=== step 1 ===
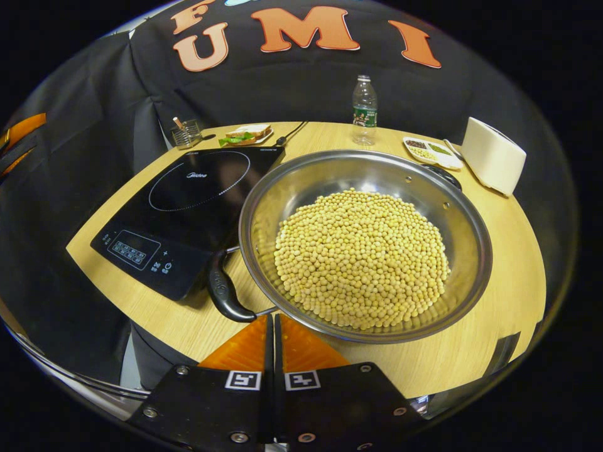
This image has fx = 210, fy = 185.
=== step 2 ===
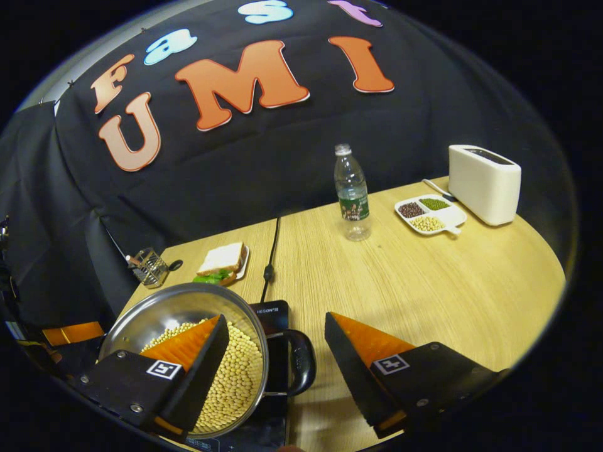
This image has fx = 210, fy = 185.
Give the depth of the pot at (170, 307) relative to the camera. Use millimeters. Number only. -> 237
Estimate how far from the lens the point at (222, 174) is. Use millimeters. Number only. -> 584
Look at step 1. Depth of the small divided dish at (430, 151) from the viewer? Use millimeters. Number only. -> 418
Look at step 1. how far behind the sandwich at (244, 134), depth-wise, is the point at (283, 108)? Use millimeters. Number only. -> 196
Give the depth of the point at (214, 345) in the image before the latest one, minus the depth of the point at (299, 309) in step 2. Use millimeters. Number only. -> -148
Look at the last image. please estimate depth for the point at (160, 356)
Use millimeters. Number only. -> 65
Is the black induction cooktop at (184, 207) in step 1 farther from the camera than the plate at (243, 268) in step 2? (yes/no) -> No.
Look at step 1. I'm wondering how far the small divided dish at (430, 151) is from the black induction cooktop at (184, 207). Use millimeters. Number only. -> 578
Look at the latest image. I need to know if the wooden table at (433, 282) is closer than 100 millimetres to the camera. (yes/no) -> No.
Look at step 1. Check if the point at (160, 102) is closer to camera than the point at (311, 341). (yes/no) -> No.
